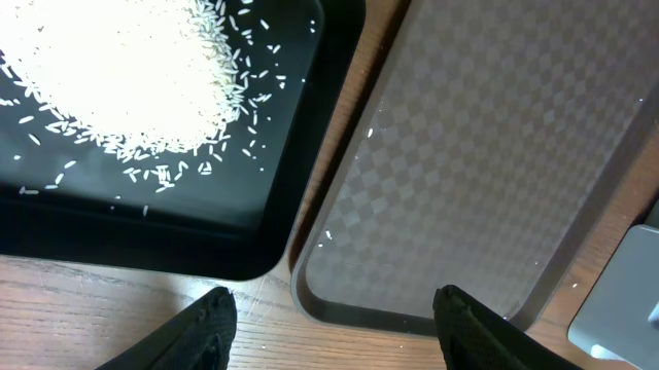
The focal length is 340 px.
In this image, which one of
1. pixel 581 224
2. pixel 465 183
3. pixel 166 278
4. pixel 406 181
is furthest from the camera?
pixel 581 224

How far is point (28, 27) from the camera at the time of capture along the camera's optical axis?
16.4cm

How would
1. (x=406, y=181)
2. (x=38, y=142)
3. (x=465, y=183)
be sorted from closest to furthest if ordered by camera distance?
1. (x=38, y=142)
2. (x=406, y=181)
3. (x=465, y=183)

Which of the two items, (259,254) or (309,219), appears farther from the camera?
(309,219)

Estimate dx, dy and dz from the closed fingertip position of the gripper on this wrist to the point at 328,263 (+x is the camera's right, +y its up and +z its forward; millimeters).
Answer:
(-1, -29, 176)

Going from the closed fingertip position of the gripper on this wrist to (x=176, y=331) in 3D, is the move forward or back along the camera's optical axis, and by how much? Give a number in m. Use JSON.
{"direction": "back", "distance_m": 0.029}

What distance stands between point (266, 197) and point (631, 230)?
1.447 feet

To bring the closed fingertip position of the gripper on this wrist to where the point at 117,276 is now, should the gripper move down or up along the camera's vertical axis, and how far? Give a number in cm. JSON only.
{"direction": "down", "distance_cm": 2.7}

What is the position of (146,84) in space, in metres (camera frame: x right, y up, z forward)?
(-0.105, 0.057, 0.188)

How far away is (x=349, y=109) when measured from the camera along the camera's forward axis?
0.234m

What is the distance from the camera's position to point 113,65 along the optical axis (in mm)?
180

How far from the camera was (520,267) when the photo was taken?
1.161 feet

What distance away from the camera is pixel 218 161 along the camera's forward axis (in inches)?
8.50

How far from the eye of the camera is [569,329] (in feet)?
1.408

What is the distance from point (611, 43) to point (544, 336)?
34.1 centimetres

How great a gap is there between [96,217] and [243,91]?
118mm

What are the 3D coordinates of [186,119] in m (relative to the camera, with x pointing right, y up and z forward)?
(-0.087, 0.040, 0.201)

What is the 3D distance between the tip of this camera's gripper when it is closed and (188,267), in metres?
0.131

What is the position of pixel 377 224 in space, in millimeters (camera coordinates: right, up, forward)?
(37, -32, 273)

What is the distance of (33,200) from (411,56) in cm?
25.2

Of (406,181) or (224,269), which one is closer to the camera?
(224,269)

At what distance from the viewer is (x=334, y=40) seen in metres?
0.202

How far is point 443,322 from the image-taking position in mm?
92

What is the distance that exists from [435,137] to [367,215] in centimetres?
8.2

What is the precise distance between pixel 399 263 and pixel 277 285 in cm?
10.7

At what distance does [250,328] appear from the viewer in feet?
0.884

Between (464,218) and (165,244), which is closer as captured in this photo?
(165,244)
